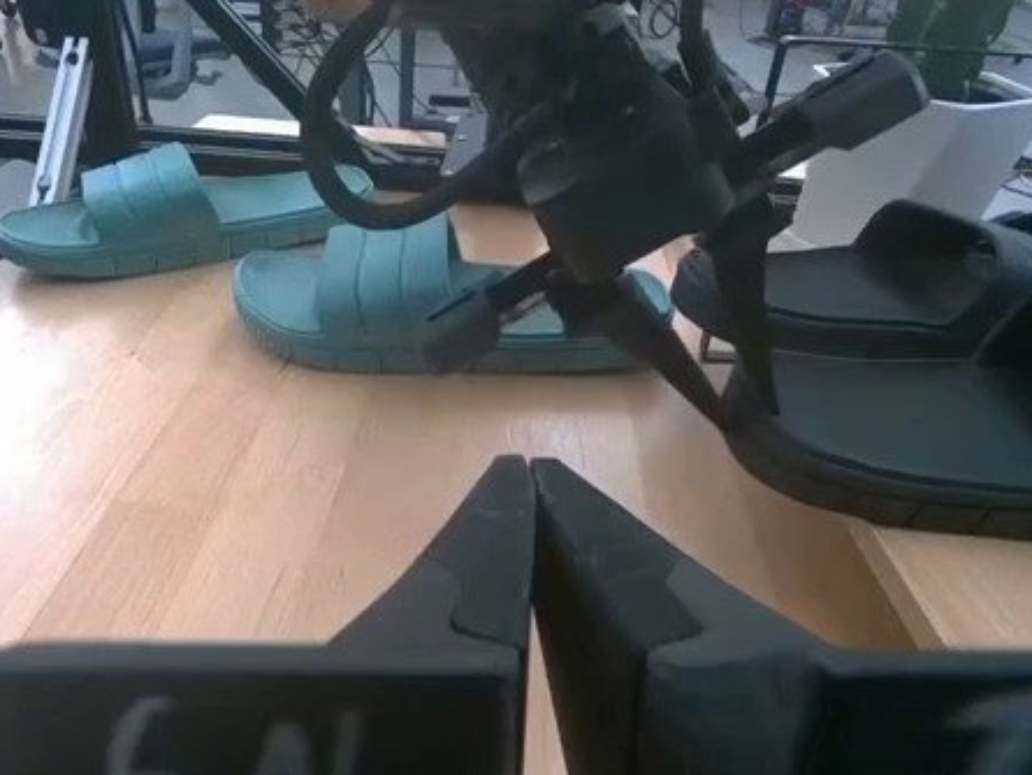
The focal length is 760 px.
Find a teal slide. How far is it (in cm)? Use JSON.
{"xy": [158, 221], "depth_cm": 48.9}
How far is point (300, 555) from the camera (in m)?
0.311
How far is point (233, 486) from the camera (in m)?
0.341
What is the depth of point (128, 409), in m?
0.384
